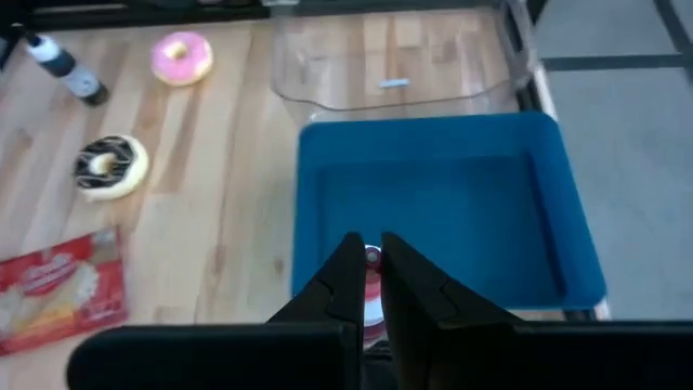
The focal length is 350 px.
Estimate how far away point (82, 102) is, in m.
0.482
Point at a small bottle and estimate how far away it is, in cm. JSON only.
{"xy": [51, 55], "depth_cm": 40.2}
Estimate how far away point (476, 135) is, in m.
0.370
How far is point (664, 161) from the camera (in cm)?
133.7
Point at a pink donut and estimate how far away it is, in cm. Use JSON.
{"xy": [181, 53], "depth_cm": 47.5}
